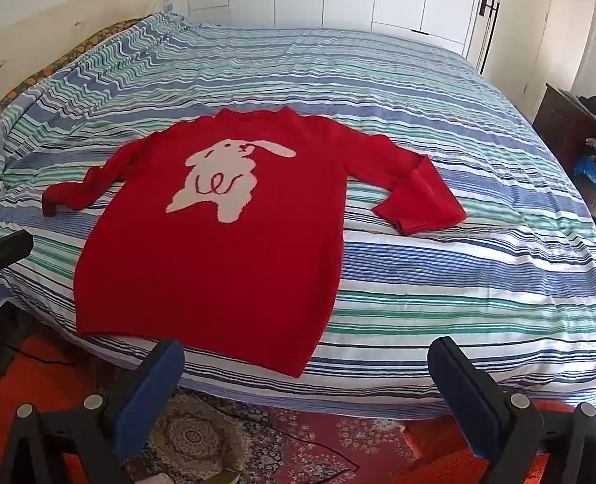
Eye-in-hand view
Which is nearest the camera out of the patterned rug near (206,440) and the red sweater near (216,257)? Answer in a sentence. It's the red sweater.
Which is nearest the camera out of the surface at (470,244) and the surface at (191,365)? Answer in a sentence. It's the surface at (191,365).
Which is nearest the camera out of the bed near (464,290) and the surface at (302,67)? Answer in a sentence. It's the bed near (464,290).
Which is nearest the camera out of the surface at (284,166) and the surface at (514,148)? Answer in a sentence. It's the surface at (284,166).
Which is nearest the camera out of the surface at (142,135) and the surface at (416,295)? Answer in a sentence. It's the surface at (416,295).
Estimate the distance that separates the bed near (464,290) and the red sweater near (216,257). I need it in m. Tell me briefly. Looks like 0.279m.
